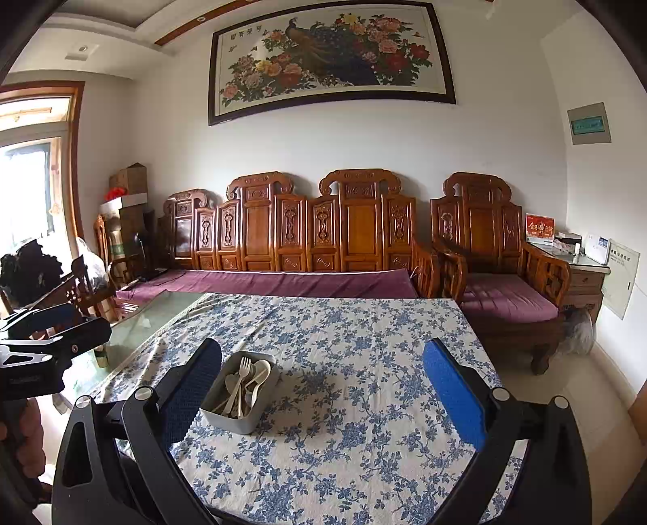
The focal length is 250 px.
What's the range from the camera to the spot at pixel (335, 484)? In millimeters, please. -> about 298 mm
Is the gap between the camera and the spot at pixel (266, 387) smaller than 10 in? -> no
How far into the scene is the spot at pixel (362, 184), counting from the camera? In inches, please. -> about 59.0 in
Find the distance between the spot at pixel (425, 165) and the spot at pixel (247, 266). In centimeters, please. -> about 140.2 cm
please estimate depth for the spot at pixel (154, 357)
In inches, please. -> about 24.0 in
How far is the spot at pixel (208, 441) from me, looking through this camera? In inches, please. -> about 14.7 in
